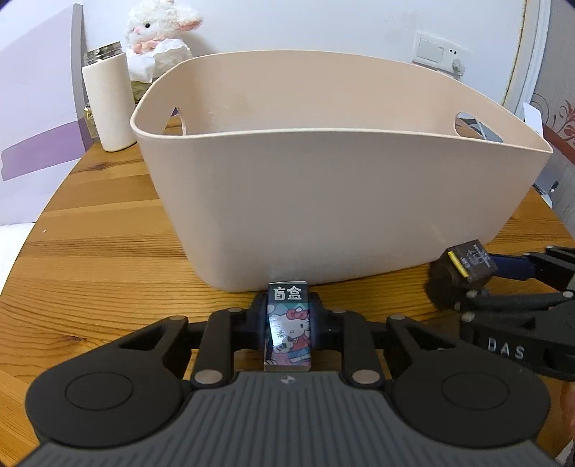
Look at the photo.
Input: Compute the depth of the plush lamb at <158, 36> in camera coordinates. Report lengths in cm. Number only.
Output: 33.8
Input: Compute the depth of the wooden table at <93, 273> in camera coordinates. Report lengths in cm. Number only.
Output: 17.5
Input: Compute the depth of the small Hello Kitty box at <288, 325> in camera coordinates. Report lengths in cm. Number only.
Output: 12.1
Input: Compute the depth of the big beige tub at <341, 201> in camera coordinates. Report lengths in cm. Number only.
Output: 11.1
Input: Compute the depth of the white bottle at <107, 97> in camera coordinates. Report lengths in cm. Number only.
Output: 25.2
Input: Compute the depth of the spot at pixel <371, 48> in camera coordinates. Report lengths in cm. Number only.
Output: 49.2
